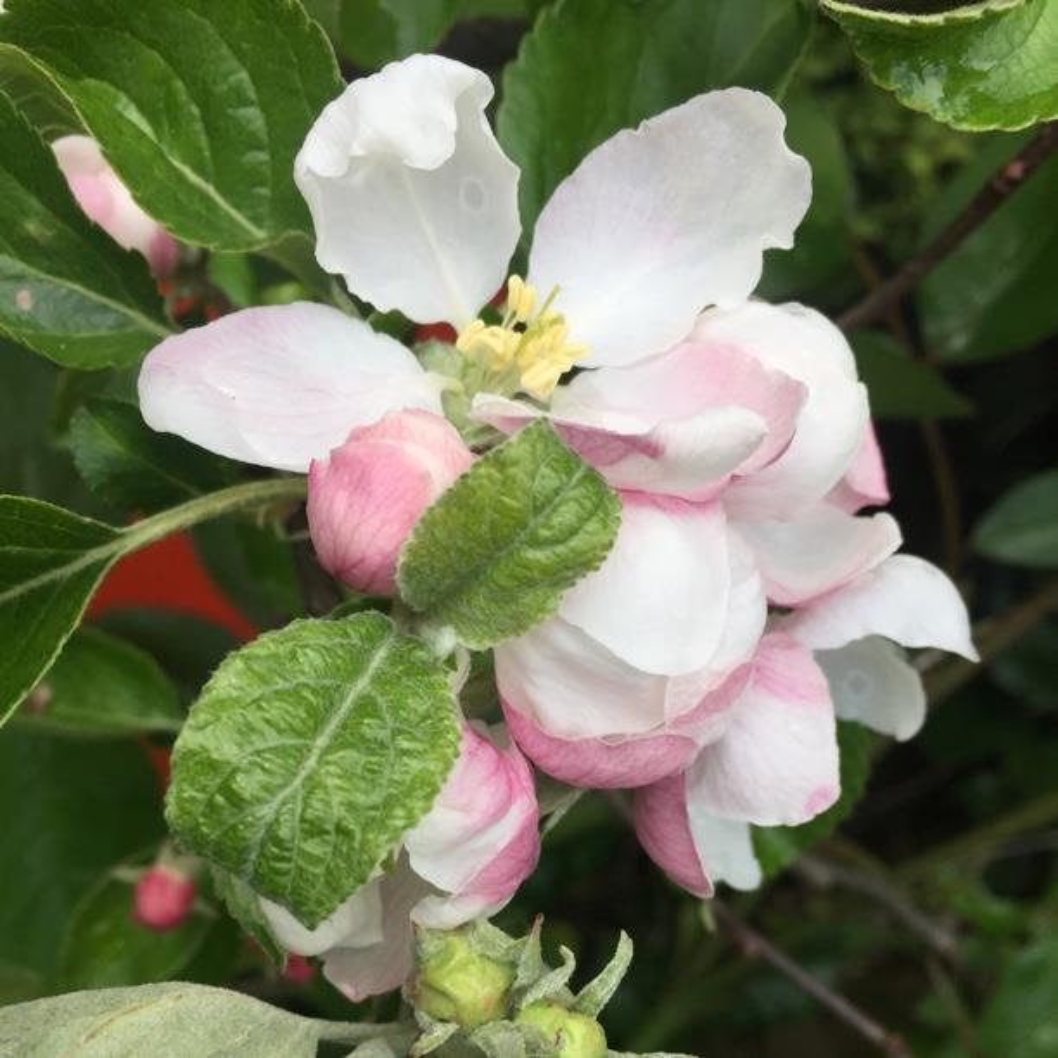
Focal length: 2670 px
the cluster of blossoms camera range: 252 mm.
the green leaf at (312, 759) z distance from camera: 226 mm.
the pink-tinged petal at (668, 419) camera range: 248 mm.
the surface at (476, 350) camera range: 262 mm.
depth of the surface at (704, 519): 241 mm.
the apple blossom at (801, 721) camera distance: 254 mm.
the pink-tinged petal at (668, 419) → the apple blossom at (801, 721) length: 32 mm.
